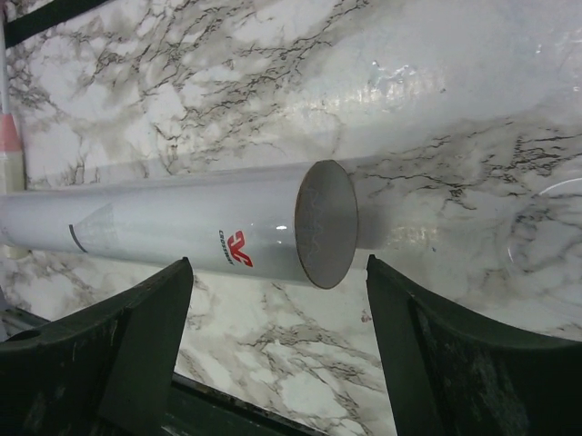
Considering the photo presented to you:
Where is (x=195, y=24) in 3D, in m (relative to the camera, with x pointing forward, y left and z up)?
(0.236, 0.065, 0.131)

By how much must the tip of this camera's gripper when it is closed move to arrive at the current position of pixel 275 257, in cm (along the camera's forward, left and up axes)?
(1.7, 0.2, 0.2)

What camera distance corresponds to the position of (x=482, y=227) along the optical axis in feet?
0.571

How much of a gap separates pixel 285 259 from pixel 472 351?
0.352ft

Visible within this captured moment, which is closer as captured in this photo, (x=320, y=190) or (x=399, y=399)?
(x=399, y=399)

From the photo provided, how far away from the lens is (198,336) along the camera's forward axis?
1.084ft

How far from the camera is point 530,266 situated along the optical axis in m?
0.167

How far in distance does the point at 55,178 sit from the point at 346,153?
14.23 inches

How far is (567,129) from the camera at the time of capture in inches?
5.75

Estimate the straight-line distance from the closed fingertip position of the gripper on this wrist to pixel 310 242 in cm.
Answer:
2.4

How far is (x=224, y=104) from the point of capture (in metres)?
0.241

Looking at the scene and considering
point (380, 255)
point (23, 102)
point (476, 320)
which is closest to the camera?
point (476, 320)

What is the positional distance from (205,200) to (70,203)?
0.497 ft

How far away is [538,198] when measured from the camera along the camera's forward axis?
0.518ft

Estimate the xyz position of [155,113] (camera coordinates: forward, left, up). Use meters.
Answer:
(0.282, 0.109, 0.084)

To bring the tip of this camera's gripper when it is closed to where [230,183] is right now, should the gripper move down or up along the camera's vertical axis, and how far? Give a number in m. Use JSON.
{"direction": "up", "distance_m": 0.039}

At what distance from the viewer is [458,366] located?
6.7 cm

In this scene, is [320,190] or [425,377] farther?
[320,190]

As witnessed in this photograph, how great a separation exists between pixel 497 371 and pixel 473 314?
3.6 centimetres

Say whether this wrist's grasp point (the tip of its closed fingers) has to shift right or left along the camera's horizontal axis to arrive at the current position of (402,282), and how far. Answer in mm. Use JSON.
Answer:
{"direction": "right", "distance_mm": 41}

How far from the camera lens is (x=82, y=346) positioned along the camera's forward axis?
7.1 cm

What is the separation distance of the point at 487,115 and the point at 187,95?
0.644ft

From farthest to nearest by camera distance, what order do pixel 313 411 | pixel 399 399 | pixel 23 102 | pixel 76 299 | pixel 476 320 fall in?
pixel 76 299 → pixel 23 102 → pixel 313 411 → pixel 399 399 → pixel 476 320

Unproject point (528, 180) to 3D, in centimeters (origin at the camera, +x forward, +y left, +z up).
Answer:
(15.8, -10.5, 1.8)

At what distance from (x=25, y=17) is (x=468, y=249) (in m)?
0.444

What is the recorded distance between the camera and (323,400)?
0.264 meters

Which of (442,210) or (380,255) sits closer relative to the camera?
(442,210)
